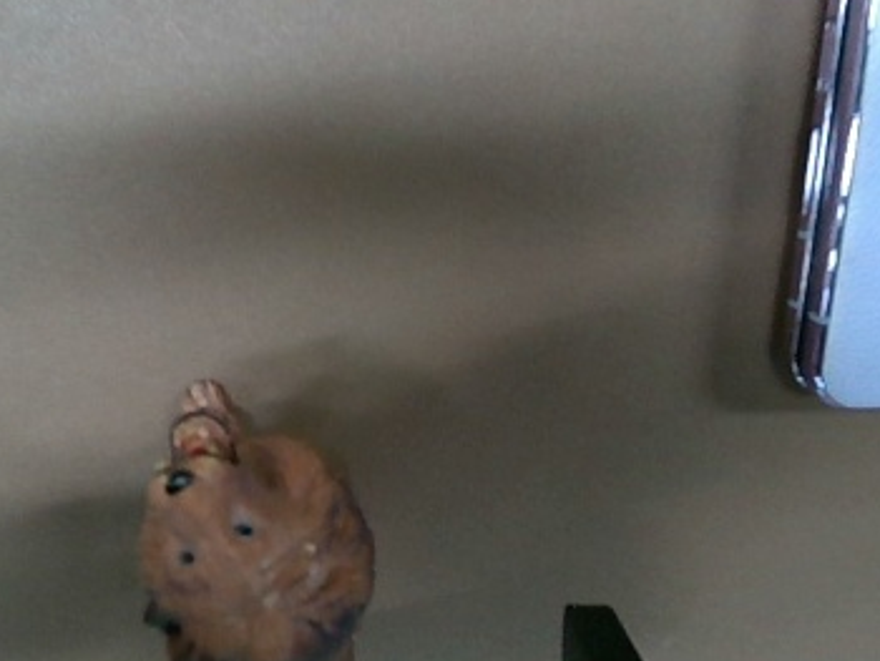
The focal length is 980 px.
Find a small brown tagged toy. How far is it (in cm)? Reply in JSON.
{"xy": [257, 536], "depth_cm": 13.7}
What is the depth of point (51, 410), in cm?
18.7
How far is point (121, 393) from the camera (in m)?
0.187
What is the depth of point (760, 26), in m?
0.180
